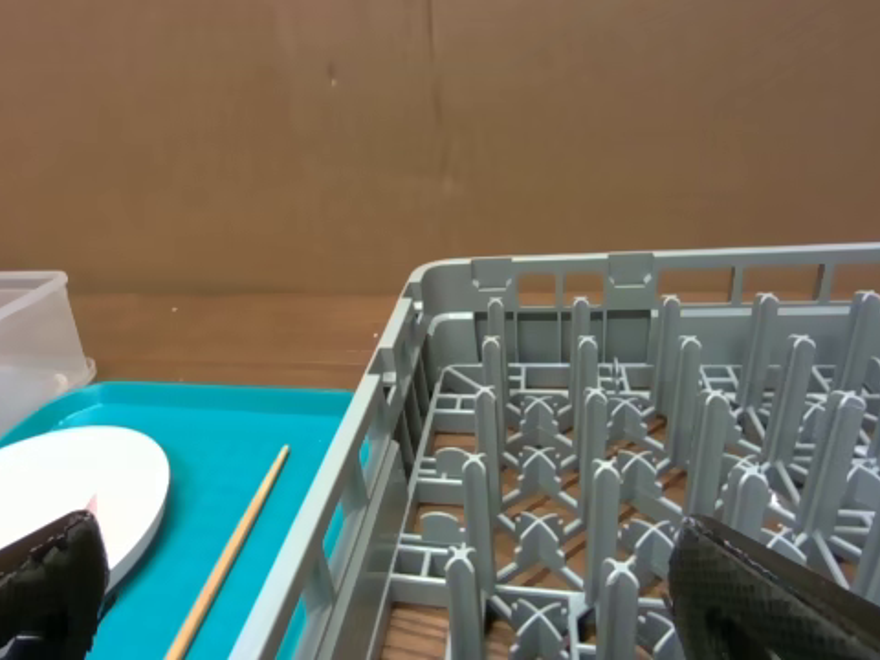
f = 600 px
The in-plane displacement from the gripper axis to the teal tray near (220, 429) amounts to 127 mm left and 186 mm down.
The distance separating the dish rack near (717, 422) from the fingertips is 227 mm.
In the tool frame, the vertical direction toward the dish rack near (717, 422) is down.
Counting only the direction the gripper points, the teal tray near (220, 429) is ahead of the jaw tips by 306 mm.
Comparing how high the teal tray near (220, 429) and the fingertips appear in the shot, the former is higher.
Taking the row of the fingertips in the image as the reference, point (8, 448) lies above it.
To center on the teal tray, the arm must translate left.
